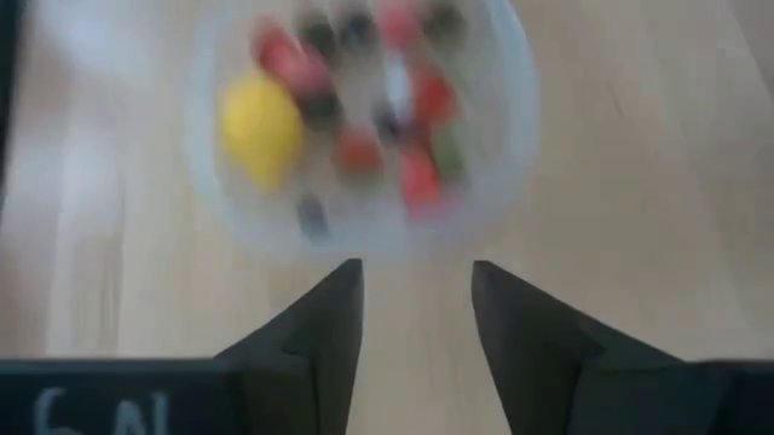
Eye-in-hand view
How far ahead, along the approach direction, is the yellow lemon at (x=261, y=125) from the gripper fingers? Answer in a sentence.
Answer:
The axial distance from the jaws to the yellow lemon at (x=261, y=125) is 4.3 inches.
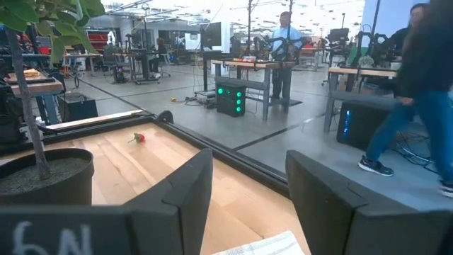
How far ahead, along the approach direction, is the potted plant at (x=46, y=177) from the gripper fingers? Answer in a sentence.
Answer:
The axial distance from the jaws to the potted plant at (x=46, y=177) is 7.0 inches.
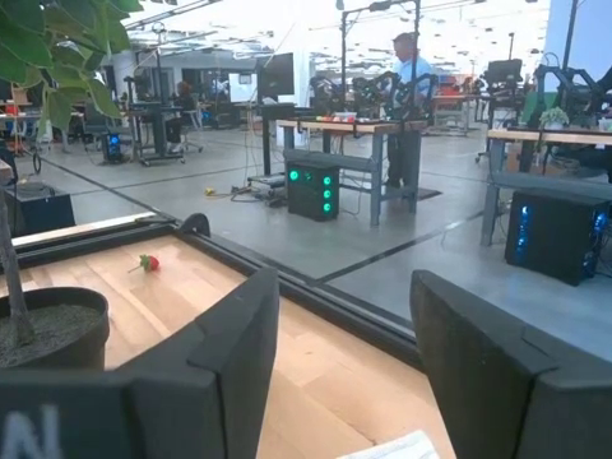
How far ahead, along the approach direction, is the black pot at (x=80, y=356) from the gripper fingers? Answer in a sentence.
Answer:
The axial distance from the jaws to the black pot at (x=80, y=356) is 6.0 inches.
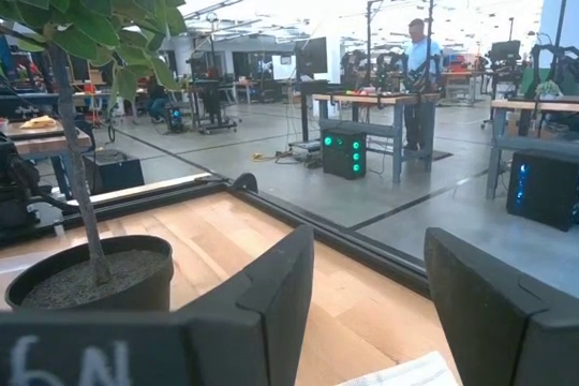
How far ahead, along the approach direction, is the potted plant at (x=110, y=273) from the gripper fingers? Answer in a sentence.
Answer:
The axial distance from the jaws to the potted plant at (x=110, y=273) is 7.1 inches.
